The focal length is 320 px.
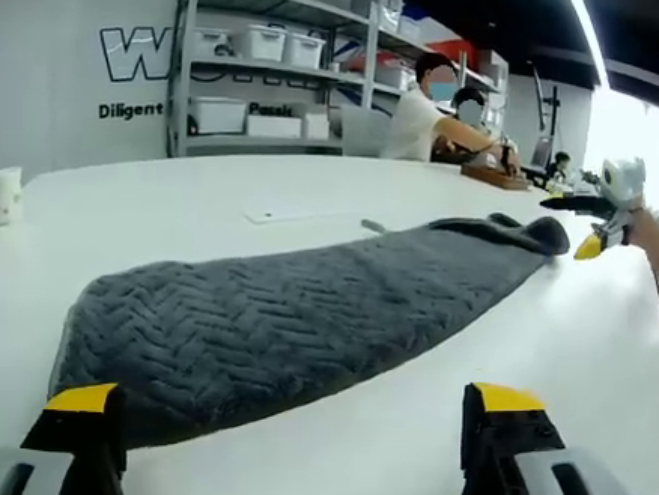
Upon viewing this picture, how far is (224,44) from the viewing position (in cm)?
178.6

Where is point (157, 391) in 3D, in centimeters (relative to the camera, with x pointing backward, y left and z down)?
(-13.9, 8.9, 7.8)

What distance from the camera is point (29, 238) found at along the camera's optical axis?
0.284 meters

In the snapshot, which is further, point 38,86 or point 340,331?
point 38,86

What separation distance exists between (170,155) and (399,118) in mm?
1778

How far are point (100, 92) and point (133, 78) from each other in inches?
11.14

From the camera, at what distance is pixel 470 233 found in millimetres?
470

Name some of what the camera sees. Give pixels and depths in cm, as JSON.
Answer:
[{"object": "long grey ribbed plush towel", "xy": [285, 319], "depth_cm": 23.0}]

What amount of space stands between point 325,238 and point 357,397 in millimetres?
256

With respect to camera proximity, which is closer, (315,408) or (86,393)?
(86,393)

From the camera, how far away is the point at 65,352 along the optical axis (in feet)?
0.421

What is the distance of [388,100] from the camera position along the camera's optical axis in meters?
3.287

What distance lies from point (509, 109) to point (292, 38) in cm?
505.4

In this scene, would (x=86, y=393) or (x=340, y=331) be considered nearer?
(x=86, y=393)

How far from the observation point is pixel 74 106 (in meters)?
1.617

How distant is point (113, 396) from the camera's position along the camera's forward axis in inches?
3.32

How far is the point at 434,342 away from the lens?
235mm

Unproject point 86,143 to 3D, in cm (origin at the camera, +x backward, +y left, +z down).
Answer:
(-180.4, 180.9, -80.6)
